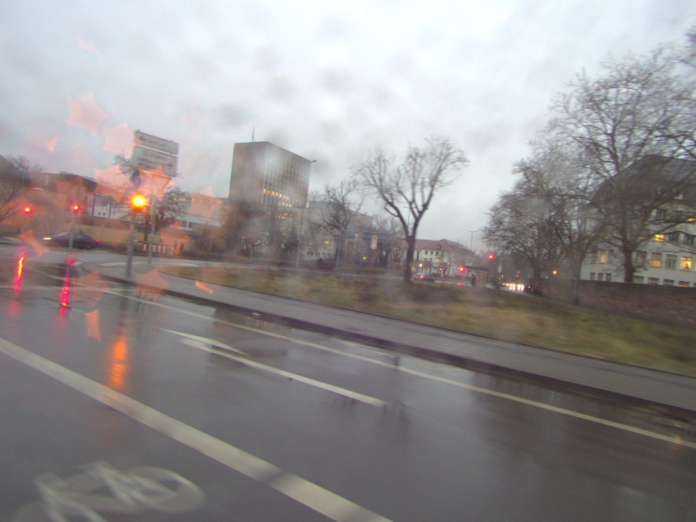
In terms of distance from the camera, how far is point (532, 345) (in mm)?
10398

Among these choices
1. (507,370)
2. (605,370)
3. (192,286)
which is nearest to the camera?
(507,370)

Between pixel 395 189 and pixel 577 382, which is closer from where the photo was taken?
pixel 577 382

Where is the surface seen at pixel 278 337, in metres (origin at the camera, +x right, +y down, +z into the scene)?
(-1.39, 1.48, 8.64)

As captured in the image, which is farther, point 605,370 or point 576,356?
point 576,356

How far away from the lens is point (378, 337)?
9.52m

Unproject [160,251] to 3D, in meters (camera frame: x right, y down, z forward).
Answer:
(-15.86, -0.77, 36.82)

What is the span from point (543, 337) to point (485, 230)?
54597mm

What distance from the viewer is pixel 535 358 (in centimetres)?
899

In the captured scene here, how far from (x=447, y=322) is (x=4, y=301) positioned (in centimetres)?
1051

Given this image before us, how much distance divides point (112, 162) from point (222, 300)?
7.56m

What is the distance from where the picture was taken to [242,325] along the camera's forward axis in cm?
964

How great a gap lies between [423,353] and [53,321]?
6.76 meters

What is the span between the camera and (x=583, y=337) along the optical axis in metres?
11.6

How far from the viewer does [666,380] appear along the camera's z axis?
8.17 m

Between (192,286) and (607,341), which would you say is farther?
(192,286)

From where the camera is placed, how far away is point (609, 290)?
34.0 metres

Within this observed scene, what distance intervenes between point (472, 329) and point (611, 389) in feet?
15.2

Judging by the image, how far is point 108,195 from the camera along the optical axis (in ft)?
53.0

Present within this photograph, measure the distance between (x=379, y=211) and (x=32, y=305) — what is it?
904 inches

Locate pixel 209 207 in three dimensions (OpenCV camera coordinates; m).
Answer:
(-5.63, -2.09, 17.70)

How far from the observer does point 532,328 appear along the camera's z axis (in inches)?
481

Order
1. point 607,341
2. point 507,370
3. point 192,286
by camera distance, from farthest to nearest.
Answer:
1. point 192,286
2. point 607,341
3. point 507,370
